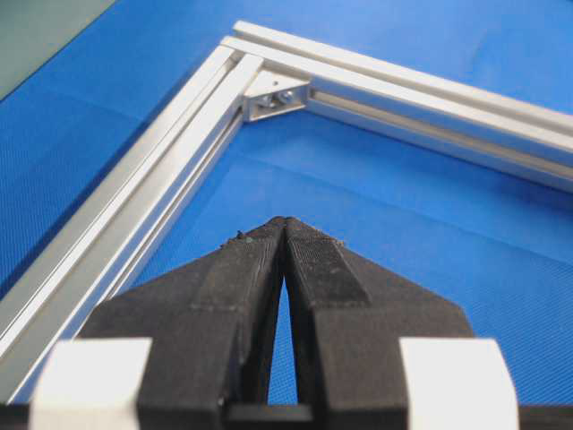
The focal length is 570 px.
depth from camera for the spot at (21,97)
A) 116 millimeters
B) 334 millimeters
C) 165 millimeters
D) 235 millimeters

B

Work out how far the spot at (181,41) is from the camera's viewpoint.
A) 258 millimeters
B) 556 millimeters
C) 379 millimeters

C

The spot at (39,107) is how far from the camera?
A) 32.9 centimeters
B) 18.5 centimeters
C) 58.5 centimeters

A

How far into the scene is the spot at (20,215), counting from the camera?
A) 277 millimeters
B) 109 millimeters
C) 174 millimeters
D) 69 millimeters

A

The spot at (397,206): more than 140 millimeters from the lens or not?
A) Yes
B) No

A

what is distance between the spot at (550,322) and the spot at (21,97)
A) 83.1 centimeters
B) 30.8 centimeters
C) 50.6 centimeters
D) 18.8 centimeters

B

